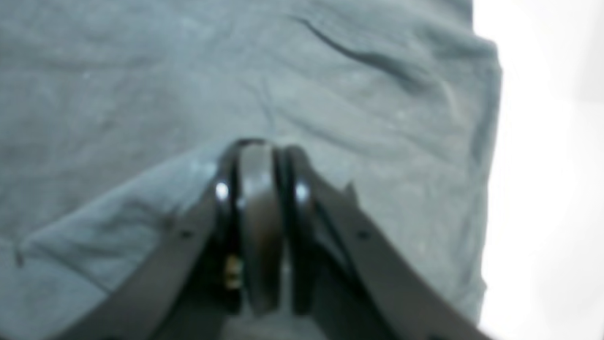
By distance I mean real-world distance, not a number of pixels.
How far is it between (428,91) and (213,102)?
0.429 feet

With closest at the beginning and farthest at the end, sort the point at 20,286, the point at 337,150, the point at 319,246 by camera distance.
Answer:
the point at 319,246, the point at 20,286, the point at 337,150

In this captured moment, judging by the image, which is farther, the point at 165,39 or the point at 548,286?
the point at 548,286

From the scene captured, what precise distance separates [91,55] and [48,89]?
0.026 meters

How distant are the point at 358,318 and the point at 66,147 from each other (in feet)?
0.566

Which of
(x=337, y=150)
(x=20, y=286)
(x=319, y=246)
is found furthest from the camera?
(x=337, y=150)

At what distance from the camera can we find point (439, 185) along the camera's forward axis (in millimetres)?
252

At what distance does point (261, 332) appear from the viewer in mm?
204

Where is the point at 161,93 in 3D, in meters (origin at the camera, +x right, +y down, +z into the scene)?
(-0.071, -0.039, 0.204)

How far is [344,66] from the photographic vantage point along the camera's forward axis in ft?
0.782

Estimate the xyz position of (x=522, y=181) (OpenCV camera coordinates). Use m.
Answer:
(0.147, 0.009, 0.278)

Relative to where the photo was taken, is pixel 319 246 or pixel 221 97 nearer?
pixel 319 246

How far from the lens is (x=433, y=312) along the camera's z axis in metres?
0.062

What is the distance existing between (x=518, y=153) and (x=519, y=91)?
1.67 inches

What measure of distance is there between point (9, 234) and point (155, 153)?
0.247 feet

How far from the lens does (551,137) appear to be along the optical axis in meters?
0.289

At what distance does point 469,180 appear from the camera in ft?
0.845

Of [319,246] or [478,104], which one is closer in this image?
[319,246]

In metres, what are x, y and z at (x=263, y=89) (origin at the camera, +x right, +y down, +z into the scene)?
(-0.021, -0.043, 0.220)

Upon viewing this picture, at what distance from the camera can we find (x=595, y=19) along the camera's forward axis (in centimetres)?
31.1

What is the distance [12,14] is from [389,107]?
0.200 m

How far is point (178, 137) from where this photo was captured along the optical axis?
0.202 metres

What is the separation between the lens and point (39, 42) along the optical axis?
18.8 centimetres
